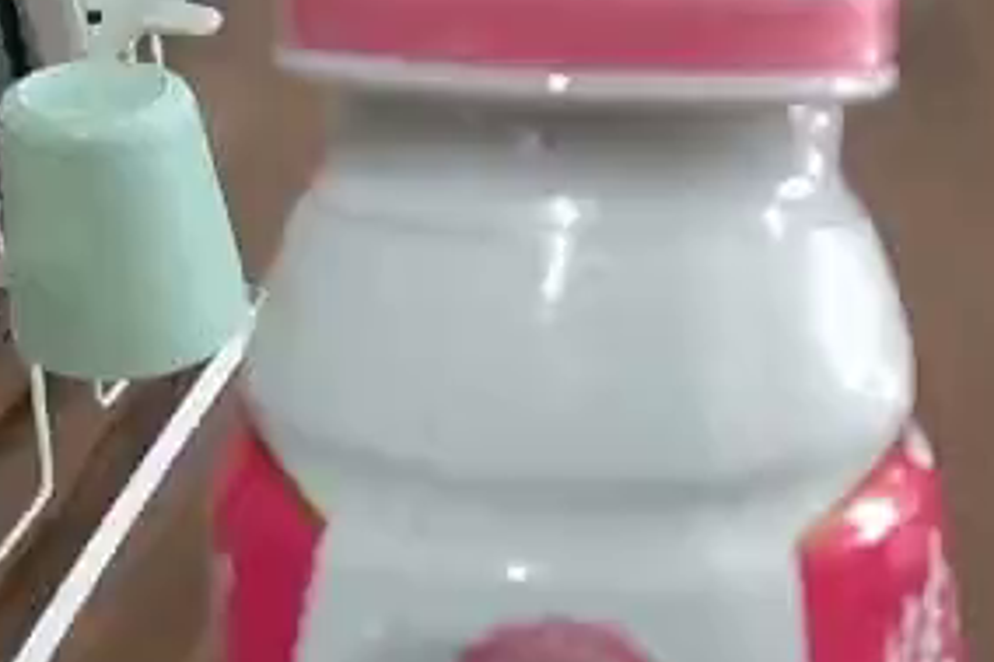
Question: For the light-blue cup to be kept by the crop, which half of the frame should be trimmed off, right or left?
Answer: right

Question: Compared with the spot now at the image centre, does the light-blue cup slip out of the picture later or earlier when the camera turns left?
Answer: later

